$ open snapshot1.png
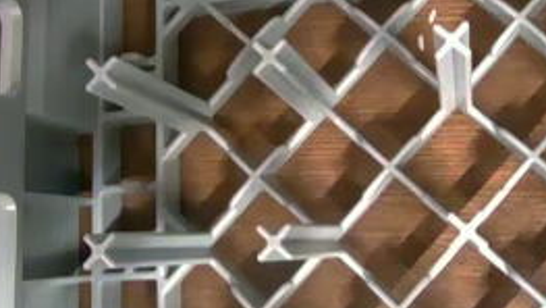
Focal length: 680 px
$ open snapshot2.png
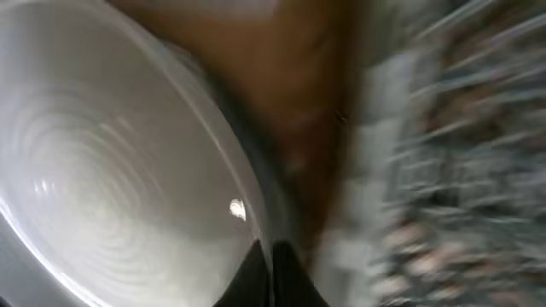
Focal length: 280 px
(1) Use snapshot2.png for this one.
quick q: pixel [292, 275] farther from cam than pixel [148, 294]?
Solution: No.
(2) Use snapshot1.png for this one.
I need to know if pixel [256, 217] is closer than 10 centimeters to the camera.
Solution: No.
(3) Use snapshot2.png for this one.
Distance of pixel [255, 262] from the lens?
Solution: The depth is 7.4 centimeters.
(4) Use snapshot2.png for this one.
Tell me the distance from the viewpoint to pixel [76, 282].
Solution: It's 14.2 centimeters away.
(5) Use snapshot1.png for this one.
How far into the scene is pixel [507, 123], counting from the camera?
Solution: The camera is 26.3 centimeters from pixel [507, 123].
